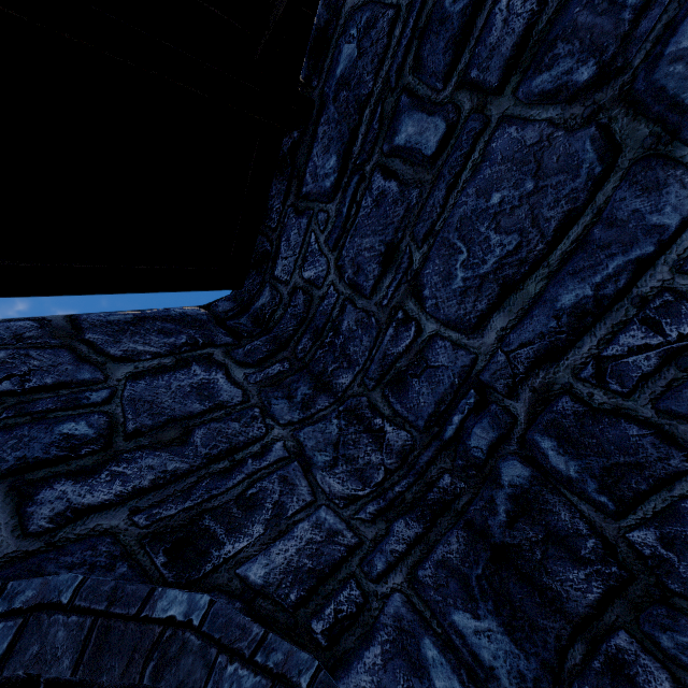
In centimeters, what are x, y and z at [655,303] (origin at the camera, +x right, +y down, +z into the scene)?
(144, -19, 159)

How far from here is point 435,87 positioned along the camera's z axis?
2.07 meters

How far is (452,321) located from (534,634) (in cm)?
179

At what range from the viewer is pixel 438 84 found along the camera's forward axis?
6.76 ft

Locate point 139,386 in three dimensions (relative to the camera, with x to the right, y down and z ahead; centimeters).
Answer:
(-137, 28, 230)

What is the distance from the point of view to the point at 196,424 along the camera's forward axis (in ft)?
7.29

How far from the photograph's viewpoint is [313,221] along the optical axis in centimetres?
285

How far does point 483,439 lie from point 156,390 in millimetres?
2182

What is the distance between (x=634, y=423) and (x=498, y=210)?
1307 mm

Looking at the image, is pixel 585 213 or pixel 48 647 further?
pixel 585 213

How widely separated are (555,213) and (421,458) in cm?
171

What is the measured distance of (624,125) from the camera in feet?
5.15

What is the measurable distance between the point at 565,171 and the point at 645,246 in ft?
1.71

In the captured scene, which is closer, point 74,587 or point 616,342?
point 74,587

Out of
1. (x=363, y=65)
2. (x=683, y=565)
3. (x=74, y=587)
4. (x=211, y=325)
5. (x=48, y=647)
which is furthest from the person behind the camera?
(x=211, y=325)

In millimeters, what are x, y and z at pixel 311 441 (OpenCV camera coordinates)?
(-235, 699, 2471)

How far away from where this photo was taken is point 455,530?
7.20 ft

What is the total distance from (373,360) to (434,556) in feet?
4.38

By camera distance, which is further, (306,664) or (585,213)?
(585,213)

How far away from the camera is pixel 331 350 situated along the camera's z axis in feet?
9.55

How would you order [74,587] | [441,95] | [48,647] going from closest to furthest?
[48,647], [74,587], [441,95]

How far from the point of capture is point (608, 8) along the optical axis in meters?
1.54

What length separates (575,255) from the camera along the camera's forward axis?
1756 millimetres
